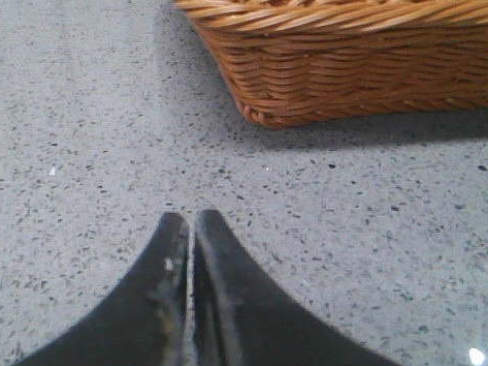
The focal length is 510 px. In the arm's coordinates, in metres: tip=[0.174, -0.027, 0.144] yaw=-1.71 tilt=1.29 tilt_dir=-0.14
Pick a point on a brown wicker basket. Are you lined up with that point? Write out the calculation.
Brown wicker basket: pixel (352, 54)
Spot straight below the gripper: (182, 364)
Gap right in the image ≈ 0.061 m
Gap up in the image ≈ 0.092 m
Image right, in the arm's axes = (cos(yaw), sin(yaw)) = (cos(-1.71), sin(-1.71)) = (-0.139, -0.990)
Image up, in the arm's axes = (-sin(yaw), cos(yaw)) = (0.990, -0.139)
Move = gap right × image right + gap up × image up = 0.061 × (-0.139, -0.990) + 0.092 × (0.990, -0.139) = (0.083, -0.073) m
Goal = tip + move = (0.174, -0.027) + (0.083, -0.073) = (0.257, -0.100) m
Distance to move = √(0.083² + (-0.073)²) = 0.111 m
Lined up (within 0.02 m)? 0.111 ≥ 0.02, so no
